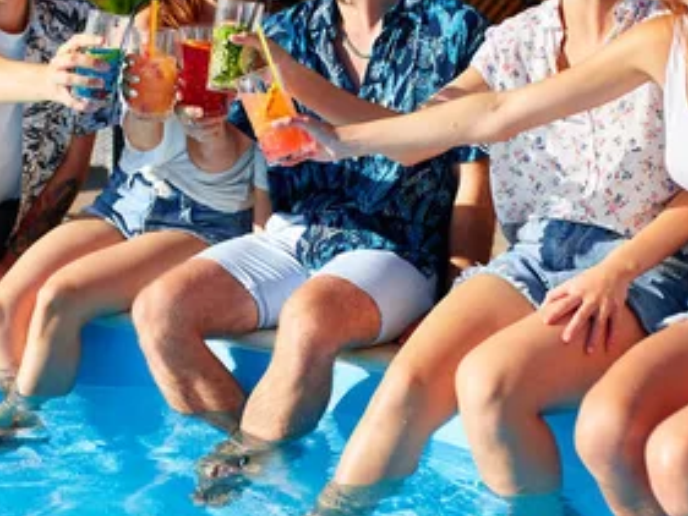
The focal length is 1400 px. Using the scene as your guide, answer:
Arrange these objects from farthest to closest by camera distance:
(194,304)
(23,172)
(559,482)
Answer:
1. (23,172)
2. (194,304)
3. (559,482)

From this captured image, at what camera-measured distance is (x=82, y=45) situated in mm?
3087

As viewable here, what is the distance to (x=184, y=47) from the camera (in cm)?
310

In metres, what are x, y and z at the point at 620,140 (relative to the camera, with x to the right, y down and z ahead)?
(0.61, -0.26, 3.12)

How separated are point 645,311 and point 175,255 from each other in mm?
1359

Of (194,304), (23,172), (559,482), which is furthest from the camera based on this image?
(23,172)

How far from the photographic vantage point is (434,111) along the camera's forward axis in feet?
10.1

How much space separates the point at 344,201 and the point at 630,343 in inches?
40.0

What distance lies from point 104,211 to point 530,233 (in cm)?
137

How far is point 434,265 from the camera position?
360cm

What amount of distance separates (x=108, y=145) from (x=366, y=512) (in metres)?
4.85

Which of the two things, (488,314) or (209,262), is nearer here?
(488,314)

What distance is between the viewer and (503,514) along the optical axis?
2927 millimetres

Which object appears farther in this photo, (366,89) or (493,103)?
(366,89)

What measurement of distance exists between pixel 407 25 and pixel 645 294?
1.03 m

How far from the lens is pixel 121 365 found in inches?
153

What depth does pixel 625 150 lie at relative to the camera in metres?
3.11

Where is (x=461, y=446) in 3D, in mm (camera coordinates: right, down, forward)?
(276, 444, 3298)

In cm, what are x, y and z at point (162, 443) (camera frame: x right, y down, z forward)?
(-48, 49, 367)

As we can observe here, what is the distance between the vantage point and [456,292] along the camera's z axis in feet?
9.88

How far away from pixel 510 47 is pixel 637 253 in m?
0.65

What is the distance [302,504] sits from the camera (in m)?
3.10
